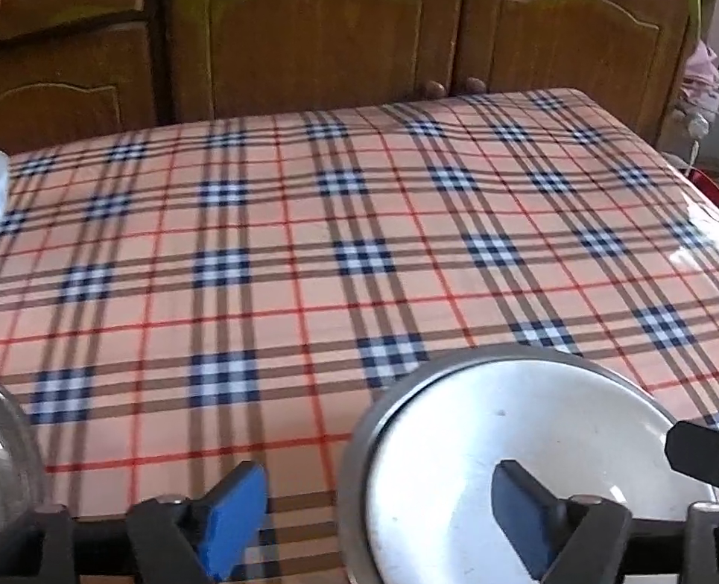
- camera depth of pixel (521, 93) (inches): 27.6
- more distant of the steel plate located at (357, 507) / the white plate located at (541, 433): white plate
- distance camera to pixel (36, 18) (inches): 21.4
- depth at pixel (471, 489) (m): 0.239
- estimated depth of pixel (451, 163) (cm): 50.7
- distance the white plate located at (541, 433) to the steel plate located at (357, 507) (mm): 102
